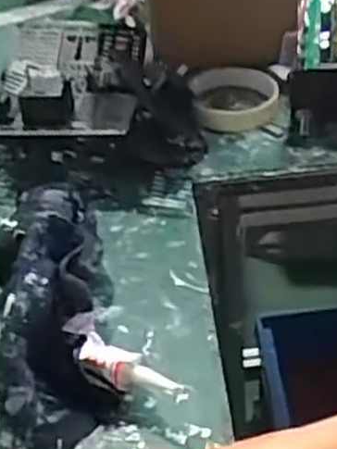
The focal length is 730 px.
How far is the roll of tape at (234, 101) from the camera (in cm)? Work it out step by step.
Opposite edges: (193, 100), (279, 100)
Real size ≈ 8.0 cm
Size in the image = 279 - 193 = 86 px
Distance = focal length * real size / size in the image = 730 * 8.0 / 86 = 67.9 cm
